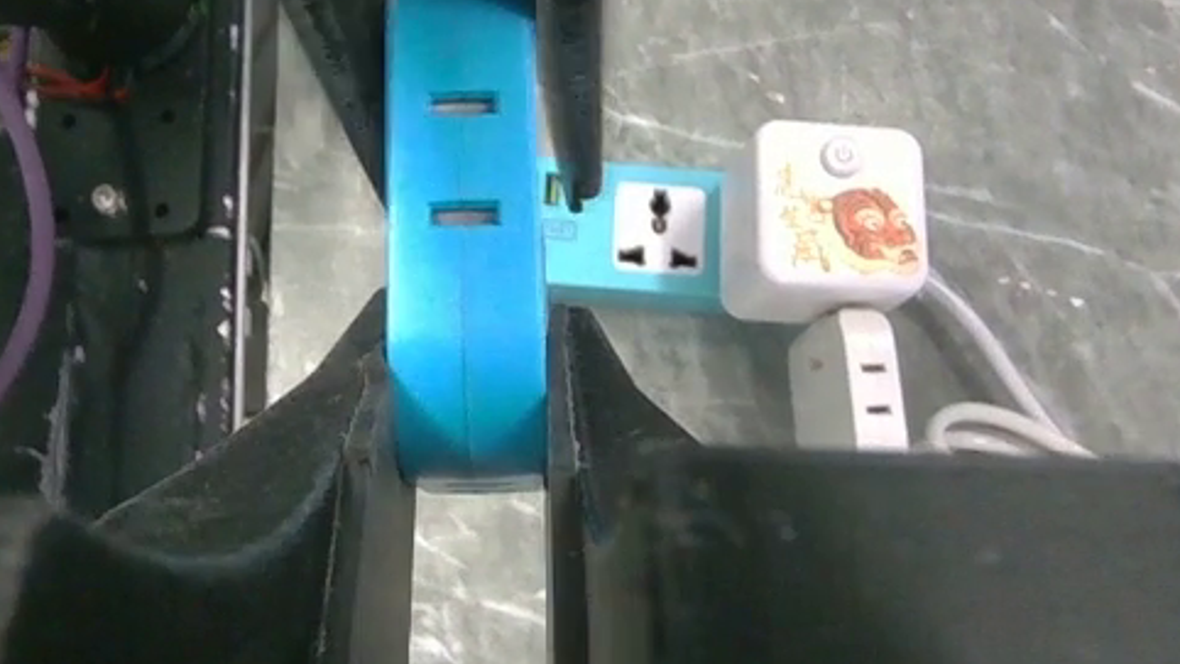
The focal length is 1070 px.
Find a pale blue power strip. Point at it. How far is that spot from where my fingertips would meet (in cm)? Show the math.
Where the fingertips would meet: at (494, 325), depth ~ 14.9 cm
Pale blue power strip: at (591, 280), depth ~ 39.4 cm
Ahead = object depth - fingertip depth = 39.4 - 14.9 = 24.5 cm
Right of the fingertips ~ 2.6 cm
Down from the fingertips ~ 1.4 cm
Straight-line distance = sqrt(ahead**2 + right**2 + down**2) = sqrt(24.5**2 + 2.6**2 + 1.4**2) = 24.7 cm
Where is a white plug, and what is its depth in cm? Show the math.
Location: (823, 233)
Edge pixels: (823, 123), (823, 314)
Size in pixels = 314 - 123 = 191 px
True size ~ 6.2 cm
Distance from the camera = focal length * true size / size in pixels = 1070 * 6.2 / 191 = 34.7 cm
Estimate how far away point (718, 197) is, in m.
0.405
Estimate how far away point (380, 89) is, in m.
0.132
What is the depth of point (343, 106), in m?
0.131
